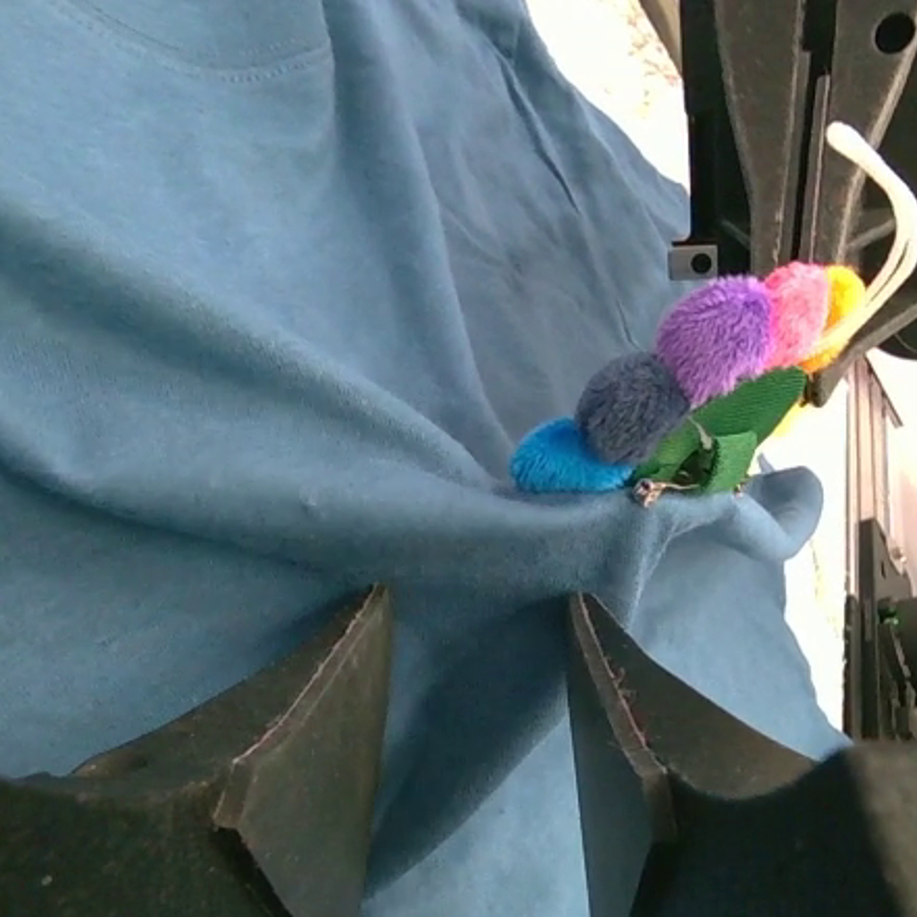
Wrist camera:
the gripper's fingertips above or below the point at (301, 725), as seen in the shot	above
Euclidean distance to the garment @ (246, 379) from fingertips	0.062 meters
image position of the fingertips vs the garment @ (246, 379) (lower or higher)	lower
